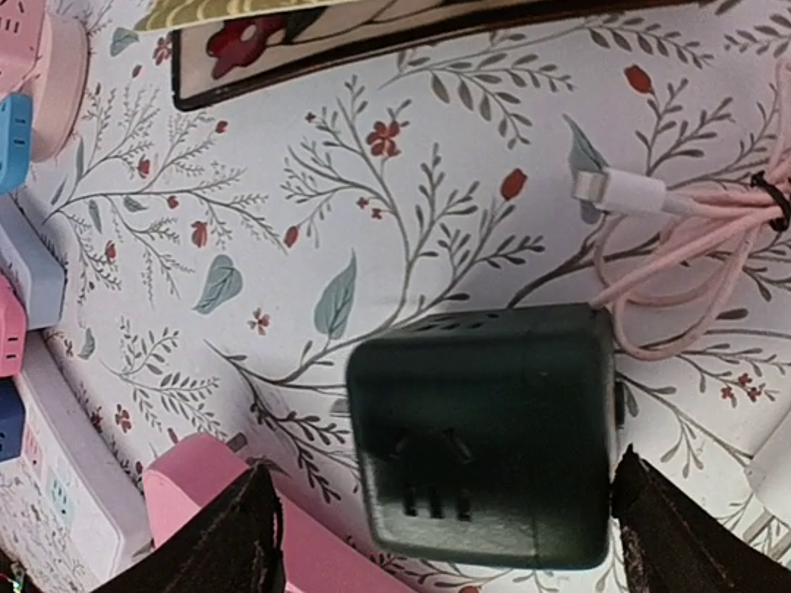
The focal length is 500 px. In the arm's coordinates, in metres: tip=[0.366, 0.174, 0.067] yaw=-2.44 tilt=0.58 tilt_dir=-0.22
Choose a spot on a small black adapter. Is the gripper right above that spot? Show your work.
Small black adapter: at (484, 410)
Going straight down, the gripper lands at: (453, 485)
Offset right in the image ≈ 0.006 m
Offset up in the image ≈ 0.018 m
Image right, in the arm's axes = (cos(yaw), sin(yaw)) = (cos(-2.44), sin(-2.44)) = (-0.764, -0.645)
Image up, in the arm's axes = (-sin(yaw), cos(yaw)) = (0.645, -0.764)
Move = offset right × image right + offset up × image up = 0.006 × (-0.764, -0.645) + 0.018 × (0.645, -0.764) = (0.007, -0.018) m
Target = tip + move = (0.366, 0.174) + (0.007, -0.018) = (0.373, 0.156) m
Length of the move = √(0.007² + (-0.018)²) = 0.019 m
Lined up (within 0.02 m)? 0.019 < 0.02, so yes
